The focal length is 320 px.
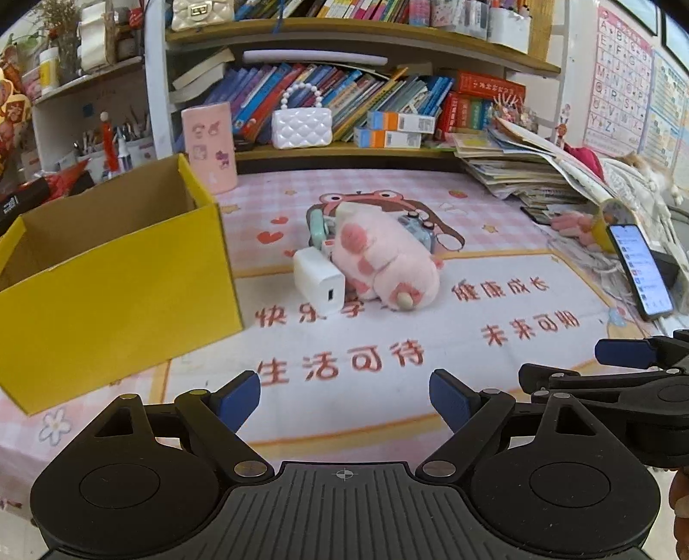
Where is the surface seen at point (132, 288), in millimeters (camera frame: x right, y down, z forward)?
(-147, -6, 185)

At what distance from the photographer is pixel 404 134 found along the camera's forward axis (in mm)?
638

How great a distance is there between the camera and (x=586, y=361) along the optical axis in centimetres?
24.7

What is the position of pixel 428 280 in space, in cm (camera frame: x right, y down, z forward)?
(7.0, -1.4, 27.0)

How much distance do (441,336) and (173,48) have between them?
0.73 m

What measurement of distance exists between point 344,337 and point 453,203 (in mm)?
365

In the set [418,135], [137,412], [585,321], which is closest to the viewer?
[137,412]

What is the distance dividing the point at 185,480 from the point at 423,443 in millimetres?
177

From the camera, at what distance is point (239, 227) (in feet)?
1.38

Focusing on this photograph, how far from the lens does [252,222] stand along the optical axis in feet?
1.42

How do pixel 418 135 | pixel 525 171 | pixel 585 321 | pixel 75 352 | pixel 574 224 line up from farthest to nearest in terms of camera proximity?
1. pixel 418 135
2. pixel 525 171
3. pixel 574 224
4. pixel 585 321
5. pixel 75 352

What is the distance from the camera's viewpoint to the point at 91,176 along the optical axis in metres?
0.56

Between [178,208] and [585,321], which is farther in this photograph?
[178,208]

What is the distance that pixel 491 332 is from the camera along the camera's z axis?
10.94 inches

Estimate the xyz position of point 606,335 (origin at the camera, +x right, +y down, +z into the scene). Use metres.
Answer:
(0.293, 0.044, 0.273)

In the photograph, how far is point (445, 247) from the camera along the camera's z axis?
1.297 feet

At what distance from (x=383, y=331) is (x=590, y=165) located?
2.652ft

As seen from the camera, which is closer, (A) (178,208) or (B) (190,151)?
(A) (178,208)

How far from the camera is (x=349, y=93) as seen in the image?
2.000ft

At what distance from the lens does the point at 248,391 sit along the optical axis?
12.5 cm

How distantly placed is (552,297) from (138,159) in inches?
34.97

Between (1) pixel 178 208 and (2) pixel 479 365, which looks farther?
(1) pixel 178 208

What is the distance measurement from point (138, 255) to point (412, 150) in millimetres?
622
